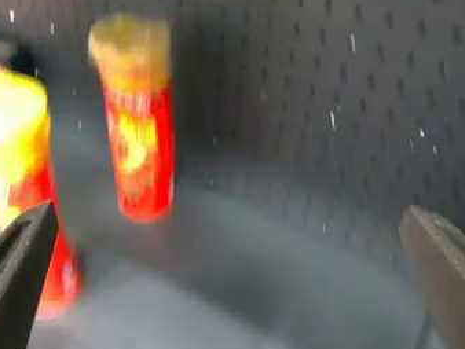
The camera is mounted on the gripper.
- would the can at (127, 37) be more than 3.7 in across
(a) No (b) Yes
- a
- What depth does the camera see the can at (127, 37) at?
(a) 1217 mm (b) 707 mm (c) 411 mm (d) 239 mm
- c
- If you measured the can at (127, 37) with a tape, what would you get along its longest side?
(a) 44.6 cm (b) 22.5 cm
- b
